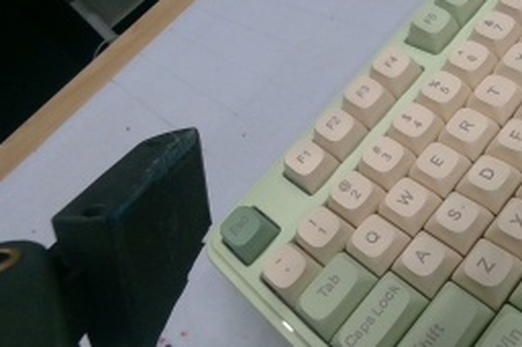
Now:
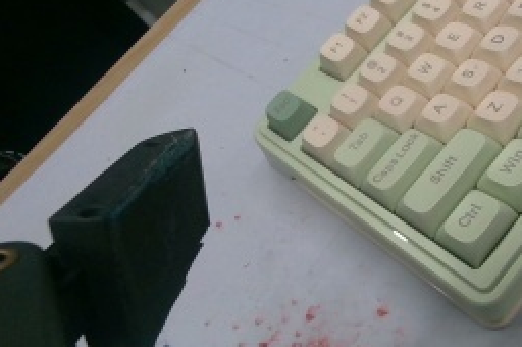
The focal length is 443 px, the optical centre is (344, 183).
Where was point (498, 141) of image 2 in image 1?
[490, 307]
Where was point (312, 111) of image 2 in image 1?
[275, 230]
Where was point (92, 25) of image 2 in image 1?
[31, 26]
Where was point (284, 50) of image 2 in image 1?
[242, 121]
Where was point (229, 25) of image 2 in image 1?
[181, 79]
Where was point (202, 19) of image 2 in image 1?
[151, 67]
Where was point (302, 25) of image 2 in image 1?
[263, 93]
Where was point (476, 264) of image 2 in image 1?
out of view
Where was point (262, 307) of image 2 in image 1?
out of view
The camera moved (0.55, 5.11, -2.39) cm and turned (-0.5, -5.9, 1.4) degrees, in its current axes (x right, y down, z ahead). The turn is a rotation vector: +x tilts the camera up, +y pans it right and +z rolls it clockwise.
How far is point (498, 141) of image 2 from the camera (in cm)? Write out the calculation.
Match in image 1: (490, 307)
Lens distortion: small
Corrected for the turn = (490, 307) rotated by (0.5, 5.9, -1.4) degrees = (545, 304)
Shift in y = 304 - 141 = 163 px
Pixels from centre = 304 - 183 = 121 px
Depth = (focal length · move down - pixels from centre · move ahead) / shift = (443 · 5.11 - 121 · (-2.39)) / 163 = (2263.73 - (-289.19)) / 163 = 2552.92 / 163 = 15.7 cm
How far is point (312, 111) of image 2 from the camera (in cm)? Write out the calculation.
Match in image 1: (275, 230)
Lens distortion: small
Corrected for the turn = (275, 230) rotated by (0.5, 5.9, -1.4) degrees = (322, 227)
Shift in y = 227 - 111 = 116 px
Pixels from centre = 227 - 183 = 44 px
Depth = (focal length · move down - pixels from centre · move ahead) / shift = (443 · 5.11 - 44 · (-2.39)) / 116 = (2263.73 - (-105.16)) / 116 = 2368.89 / 116 = 20.4 cm
